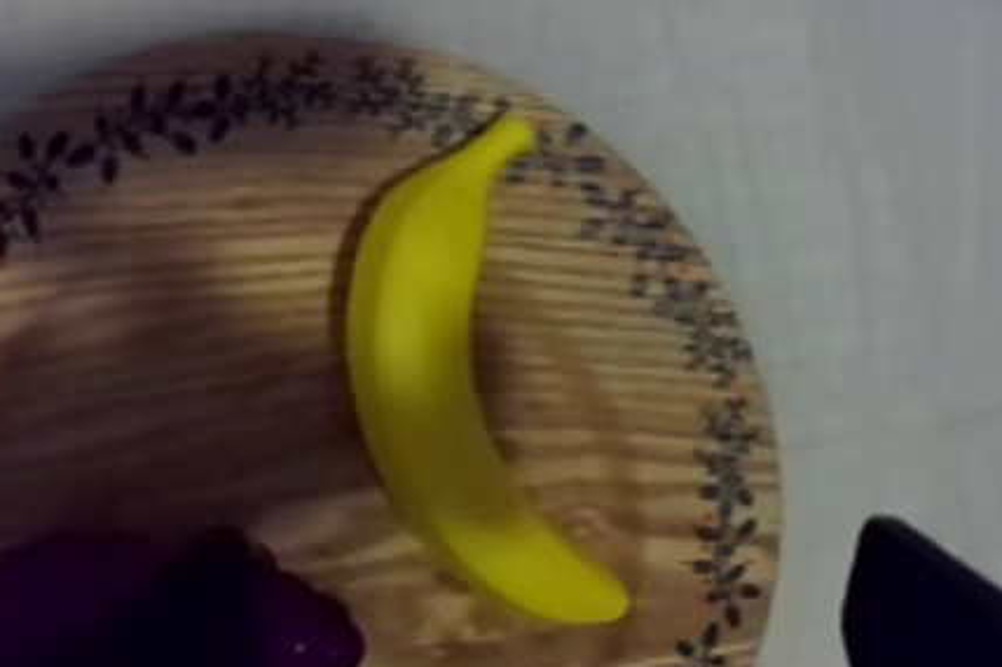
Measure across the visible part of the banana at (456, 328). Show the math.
True span: about 13.2 cm
Edge pixels: (424, 167), (513, 606)
Span in pixels = sqrt((513 - 424)^2 + (606 - 167)^2) = 448 px
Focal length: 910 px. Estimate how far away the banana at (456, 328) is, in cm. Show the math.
Depth = focal length * true span / span in pixels = 910 * 13.2 / 448 = 26.8 cm
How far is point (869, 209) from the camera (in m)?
0.328
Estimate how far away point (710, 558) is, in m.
0.315
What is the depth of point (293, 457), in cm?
27.3
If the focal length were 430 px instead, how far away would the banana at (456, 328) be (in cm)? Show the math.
Depth = focal length * true span / span in pixels = 430 * 13.2 / 448 = 12.7 cm
